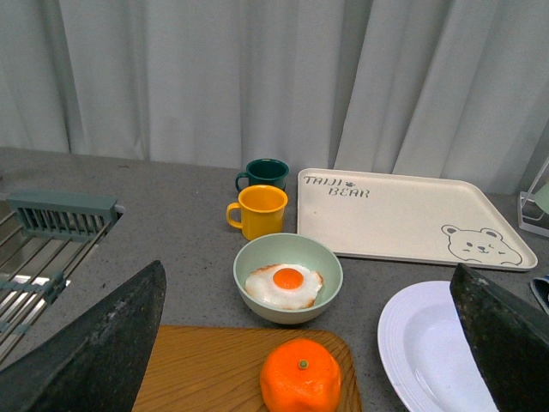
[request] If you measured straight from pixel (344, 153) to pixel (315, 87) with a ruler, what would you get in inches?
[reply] 5.9
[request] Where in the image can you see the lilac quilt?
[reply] Lilac quilt not found
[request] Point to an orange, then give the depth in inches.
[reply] (300, 376), 11.5 inches
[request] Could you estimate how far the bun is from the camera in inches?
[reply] No bun in view
